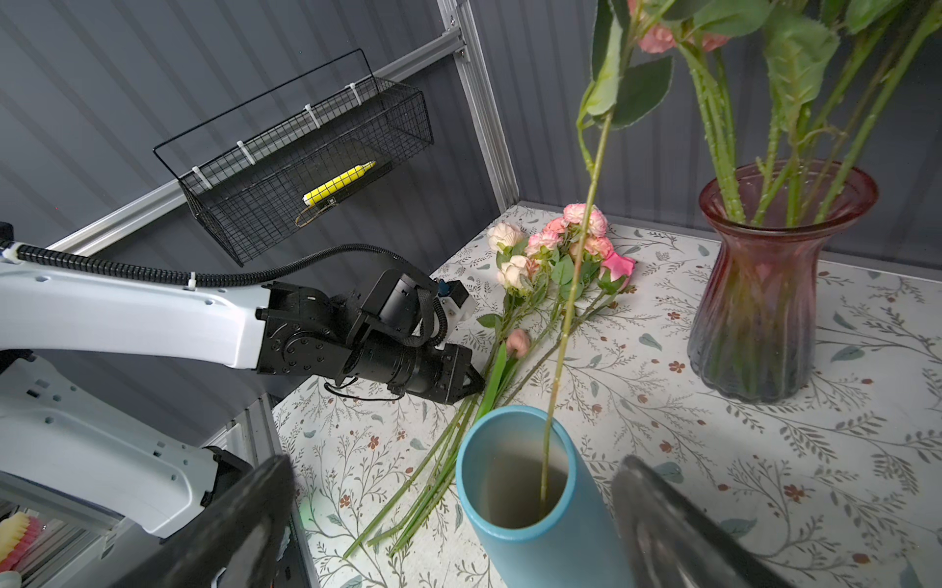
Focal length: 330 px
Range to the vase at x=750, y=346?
Close to 0.304m.
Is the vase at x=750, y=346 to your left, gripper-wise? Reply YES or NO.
NO
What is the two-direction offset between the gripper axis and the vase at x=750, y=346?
It's 0.270m to the right and 0.092m down in the gripper's frame.
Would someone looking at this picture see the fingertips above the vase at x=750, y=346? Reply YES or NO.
NO.
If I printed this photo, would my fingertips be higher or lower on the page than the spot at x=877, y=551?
In the photo, the fingertips appear higher than the spot at x=877, y=551.
